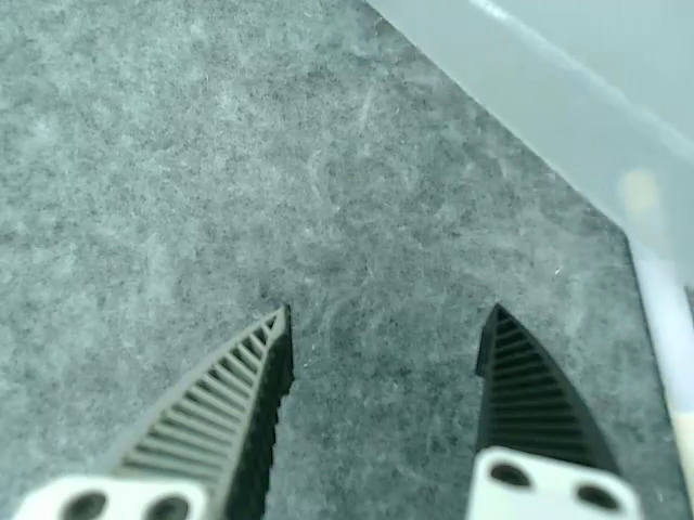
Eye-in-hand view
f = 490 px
What's the spatial distance between the mat at x=218, y=163 and the surface at x=234, y=293? Roughly is fine.
=> 2 inches.
Straight-line distance, the surface at x=206, y=223 to the surface at x=393, y=109? Roughly is fine.
=> 3 inches.
Along the optical axis, what's the offset from the surface at x=499, y=337 to the surface at x=393, y=109? Roughly is fine.
=> 2 inches.
How far are the surface at x=614, y=301 and the surface at x=499, y=337 from each other? Roughly is fine.
=> 2 inches.
Given 10 inches, is the surface at x=284, y=130 nearer the camera than that?
=> Yes.
